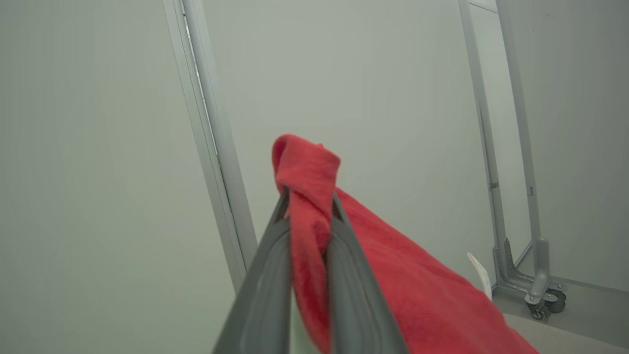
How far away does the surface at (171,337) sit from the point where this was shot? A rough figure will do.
Its depth is about 42 cm.
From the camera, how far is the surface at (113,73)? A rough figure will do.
That's 39 cm.
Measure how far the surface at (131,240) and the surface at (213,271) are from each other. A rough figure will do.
About 15 cm.
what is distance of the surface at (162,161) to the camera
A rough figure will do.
42 cm or so.
